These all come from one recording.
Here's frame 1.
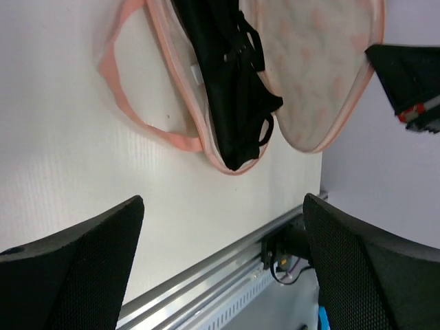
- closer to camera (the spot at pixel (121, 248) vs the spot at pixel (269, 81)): the spot at pixel (121, 248)
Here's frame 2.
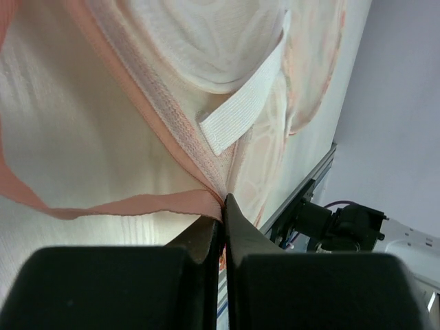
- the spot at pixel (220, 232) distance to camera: 93 mm
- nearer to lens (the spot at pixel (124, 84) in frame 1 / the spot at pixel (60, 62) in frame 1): the spot at pixel (60, 62) in frame 1
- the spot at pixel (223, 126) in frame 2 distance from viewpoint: 198 mm
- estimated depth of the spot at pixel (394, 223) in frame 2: 439 mm
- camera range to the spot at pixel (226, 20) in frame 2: 173 mm
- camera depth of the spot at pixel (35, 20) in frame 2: 91 mm
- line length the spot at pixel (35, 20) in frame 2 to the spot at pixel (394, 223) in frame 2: 510 mm
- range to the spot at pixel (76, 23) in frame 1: 222 mm
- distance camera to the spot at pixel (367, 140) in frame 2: 690 mm
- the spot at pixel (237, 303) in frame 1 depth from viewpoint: 485 mm
